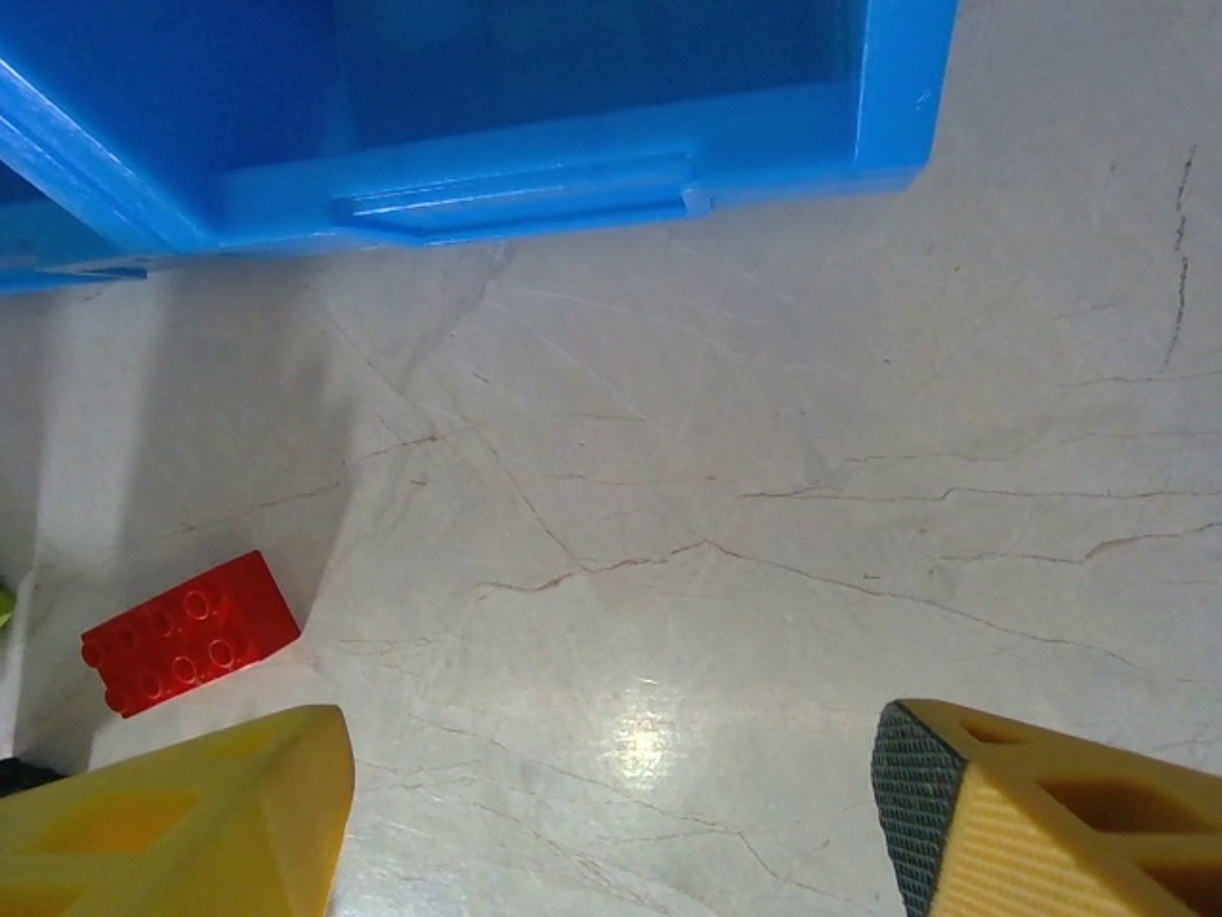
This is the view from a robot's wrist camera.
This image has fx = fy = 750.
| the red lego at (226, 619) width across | 0.03 m. |
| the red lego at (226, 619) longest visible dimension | 0.06 m. |
